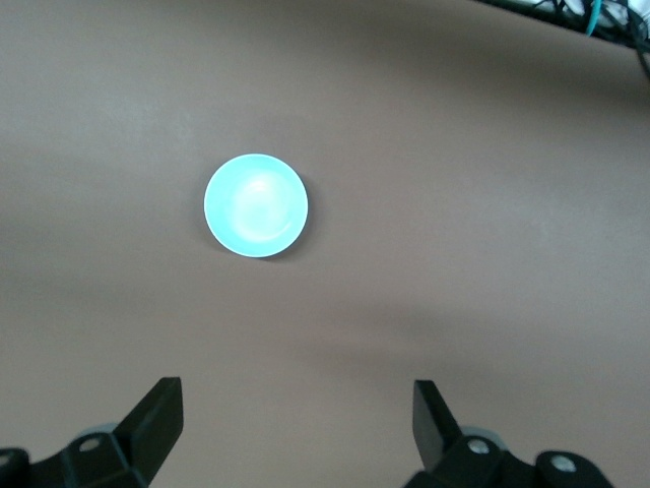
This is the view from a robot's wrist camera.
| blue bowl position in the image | (255,204) |
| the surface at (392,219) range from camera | 51.0 centimeters. |
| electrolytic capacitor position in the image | Not in the image. |
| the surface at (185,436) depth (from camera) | 52.1 centimeters. |
